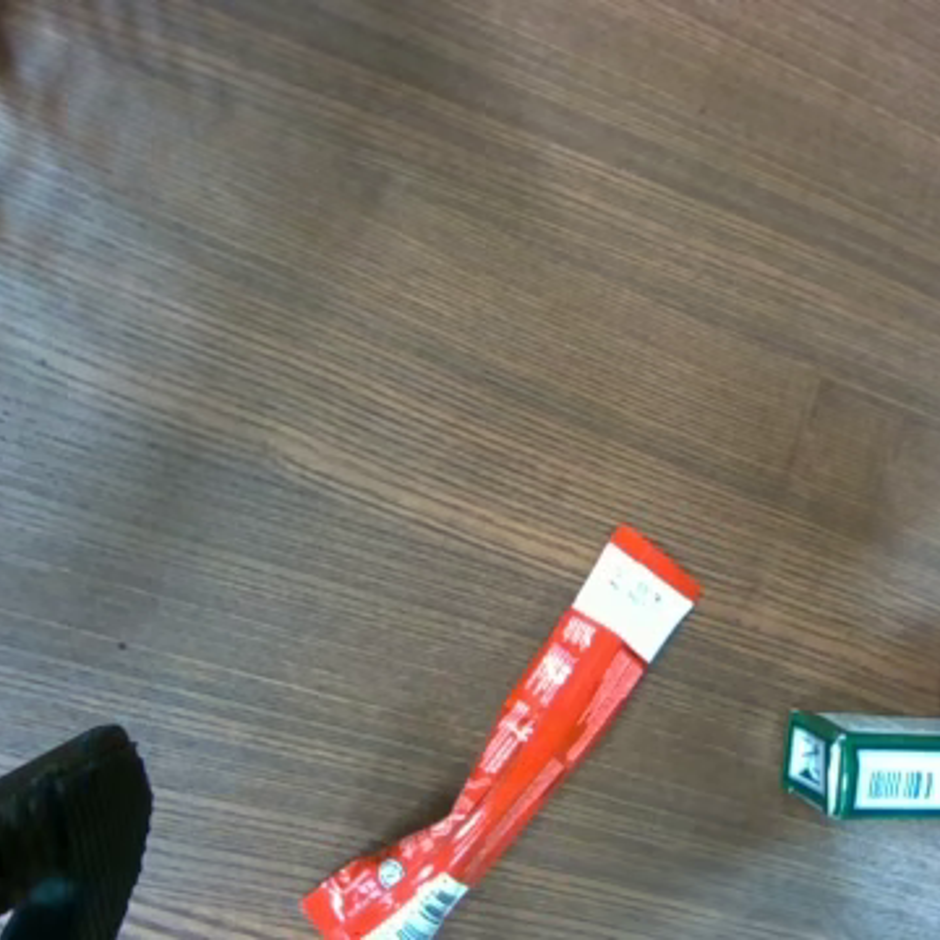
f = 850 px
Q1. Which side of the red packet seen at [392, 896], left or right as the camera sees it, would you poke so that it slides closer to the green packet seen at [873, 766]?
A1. left

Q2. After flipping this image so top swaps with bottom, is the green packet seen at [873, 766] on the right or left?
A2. right

